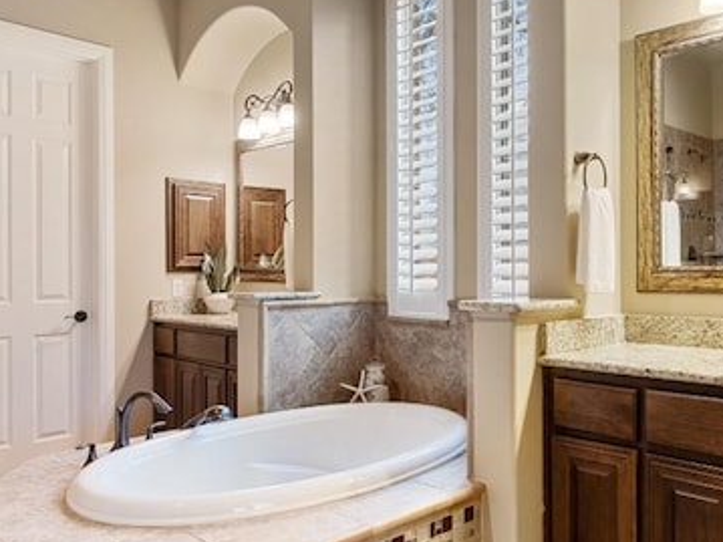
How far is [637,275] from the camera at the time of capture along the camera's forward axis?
7.74 ft

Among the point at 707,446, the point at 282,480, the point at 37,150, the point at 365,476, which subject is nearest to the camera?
the point at 707,446

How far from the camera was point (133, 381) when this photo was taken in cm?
413

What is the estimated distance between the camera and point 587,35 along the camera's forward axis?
223 cm

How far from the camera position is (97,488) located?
75.1 inches

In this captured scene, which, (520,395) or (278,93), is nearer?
(520,395)

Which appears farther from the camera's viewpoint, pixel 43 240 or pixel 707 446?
pixel 43 240

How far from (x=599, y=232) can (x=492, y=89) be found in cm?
103

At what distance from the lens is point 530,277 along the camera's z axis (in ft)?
7.46

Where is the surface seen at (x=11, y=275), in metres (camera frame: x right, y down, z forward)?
(-1.85, 0.02, 3.80)

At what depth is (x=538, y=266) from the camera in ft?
7.37

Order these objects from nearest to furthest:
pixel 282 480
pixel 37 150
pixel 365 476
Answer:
pixel 365 476 < pixel 282 480 < pixel 37 150

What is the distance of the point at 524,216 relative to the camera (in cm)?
271

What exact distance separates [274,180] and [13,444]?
6.67 feet

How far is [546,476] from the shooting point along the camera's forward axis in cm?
202

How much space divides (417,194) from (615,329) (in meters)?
1.27

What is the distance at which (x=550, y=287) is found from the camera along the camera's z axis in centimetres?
220

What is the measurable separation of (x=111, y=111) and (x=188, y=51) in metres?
0.60

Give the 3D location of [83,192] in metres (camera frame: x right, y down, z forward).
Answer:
(-1.58, -0.45, 4.02)

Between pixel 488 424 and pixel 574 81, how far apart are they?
119cm

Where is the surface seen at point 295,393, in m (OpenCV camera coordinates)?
(-0.30, 0.58, 3.14)

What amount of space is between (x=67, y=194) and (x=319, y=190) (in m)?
1.61
